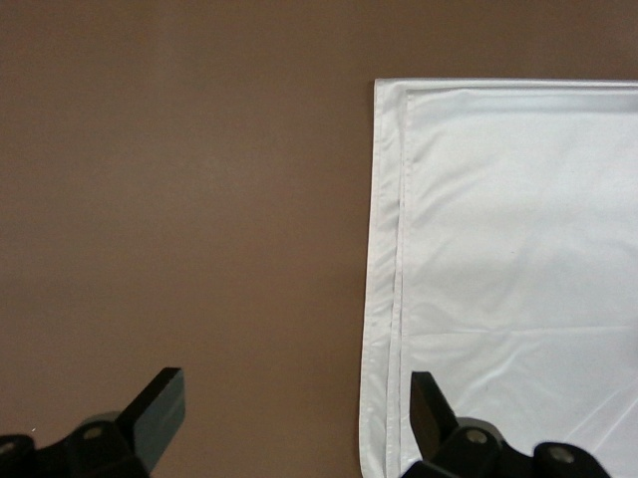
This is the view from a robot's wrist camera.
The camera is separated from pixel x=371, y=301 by 57.7 cm.
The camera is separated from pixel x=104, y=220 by 56.6 cm.
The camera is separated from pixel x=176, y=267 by 57.3 cm.
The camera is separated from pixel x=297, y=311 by 58.0 cm.
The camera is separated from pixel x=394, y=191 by 55.6 cm.
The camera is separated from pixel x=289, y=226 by 56.5 cm.
